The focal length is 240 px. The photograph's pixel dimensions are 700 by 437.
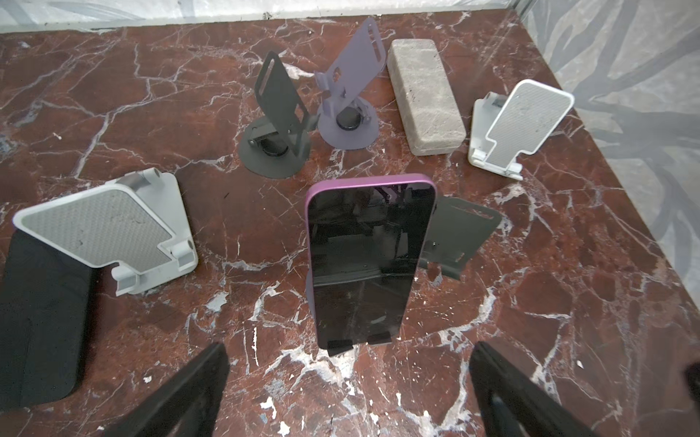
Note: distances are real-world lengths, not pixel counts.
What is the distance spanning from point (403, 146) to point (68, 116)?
40.1cm

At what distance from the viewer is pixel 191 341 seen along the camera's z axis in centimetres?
22.8

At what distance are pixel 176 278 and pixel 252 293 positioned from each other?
0.075 m

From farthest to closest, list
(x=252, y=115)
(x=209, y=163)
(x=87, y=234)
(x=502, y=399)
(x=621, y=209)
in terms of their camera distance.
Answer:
(x=621, y=209) > (x=252, y=115) > (x=209, y=163) > (x=87, y=234) > (x=502, y=399)

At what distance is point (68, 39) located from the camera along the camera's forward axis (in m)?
0.314

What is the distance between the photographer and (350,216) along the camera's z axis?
0.127 meters

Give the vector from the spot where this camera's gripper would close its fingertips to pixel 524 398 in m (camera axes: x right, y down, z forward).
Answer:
(0.047, -0.005, -0.029)

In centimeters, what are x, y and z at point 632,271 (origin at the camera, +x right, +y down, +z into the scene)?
(36.8, 6.6, 31.6)

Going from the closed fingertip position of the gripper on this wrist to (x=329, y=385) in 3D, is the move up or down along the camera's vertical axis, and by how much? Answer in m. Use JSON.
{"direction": "down", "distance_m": 0.099}

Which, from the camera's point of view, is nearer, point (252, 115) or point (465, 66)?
point (252, 115)

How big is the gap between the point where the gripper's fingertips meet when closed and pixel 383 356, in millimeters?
175

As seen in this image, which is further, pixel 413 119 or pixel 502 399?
pixel 413 119

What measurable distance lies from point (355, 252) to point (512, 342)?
0.794 ft

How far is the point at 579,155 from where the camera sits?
0.368 meters

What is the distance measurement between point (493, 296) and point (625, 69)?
1.349ft

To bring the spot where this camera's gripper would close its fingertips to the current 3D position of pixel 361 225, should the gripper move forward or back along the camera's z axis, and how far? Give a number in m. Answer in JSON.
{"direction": "forward", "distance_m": 0.037}

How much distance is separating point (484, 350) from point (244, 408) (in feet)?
0.735

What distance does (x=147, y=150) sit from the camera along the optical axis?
0.281 meters

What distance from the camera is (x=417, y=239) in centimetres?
14.8

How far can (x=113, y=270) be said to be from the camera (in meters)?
0.221

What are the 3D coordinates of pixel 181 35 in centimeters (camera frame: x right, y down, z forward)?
(-23.2, -23.7, 34.0)

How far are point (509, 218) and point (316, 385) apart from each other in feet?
0.966

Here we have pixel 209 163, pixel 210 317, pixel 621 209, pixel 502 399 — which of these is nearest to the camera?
pixel 502 399

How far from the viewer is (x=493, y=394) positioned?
0.079 m

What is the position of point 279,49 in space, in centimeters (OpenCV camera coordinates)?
(-10.0, -22.8, 35.5)

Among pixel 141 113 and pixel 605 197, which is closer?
pixel 141 113

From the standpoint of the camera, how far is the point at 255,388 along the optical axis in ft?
0.732
